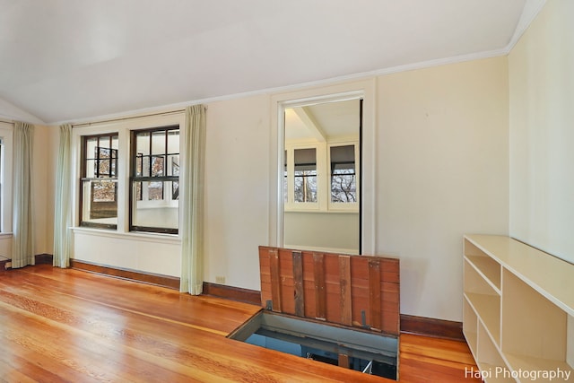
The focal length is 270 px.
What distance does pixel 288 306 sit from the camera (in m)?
2.82

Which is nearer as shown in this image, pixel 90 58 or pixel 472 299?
pixel 472 299

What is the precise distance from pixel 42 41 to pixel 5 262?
3.76 metres

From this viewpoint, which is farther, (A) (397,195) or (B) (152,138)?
(B) (152,138)

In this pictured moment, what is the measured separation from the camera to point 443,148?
2.40 meters

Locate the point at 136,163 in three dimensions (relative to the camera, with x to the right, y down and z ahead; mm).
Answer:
(-2327, -431, 4129)

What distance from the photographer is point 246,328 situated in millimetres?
2660

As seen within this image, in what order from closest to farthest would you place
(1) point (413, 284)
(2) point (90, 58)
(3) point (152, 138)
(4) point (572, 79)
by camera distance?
1. (4) point (572, 79)
2. (1) point (413, 284)
3. (2) point (90, 58)
4. (3) point (152, 138)

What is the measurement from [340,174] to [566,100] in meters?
2.35

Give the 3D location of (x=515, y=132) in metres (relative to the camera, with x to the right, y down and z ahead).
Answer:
(1.82, -0.47, 2.12)

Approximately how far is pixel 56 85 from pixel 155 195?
1.95 meters

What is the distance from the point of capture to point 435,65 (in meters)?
2.42

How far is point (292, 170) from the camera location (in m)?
3.84

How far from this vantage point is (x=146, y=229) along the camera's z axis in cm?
405

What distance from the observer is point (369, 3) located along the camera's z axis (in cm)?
200

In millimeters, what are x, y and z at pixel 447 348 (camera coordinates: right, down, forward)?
(1345, 1311, 2227)

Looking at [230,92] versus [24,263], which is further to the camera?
[24,263]

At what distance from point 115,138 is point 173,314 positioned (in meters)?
3.11

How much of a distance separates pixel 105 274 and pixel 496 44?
5602 mm

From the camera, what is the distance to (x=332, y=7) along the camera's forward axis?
2.07 m

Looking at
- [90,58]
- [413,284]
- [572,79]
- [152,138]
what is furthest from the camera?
[152,138]

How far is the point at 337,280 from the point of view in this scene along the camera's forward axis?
260cm

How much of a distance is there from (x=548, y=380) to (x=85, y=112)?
5721mm
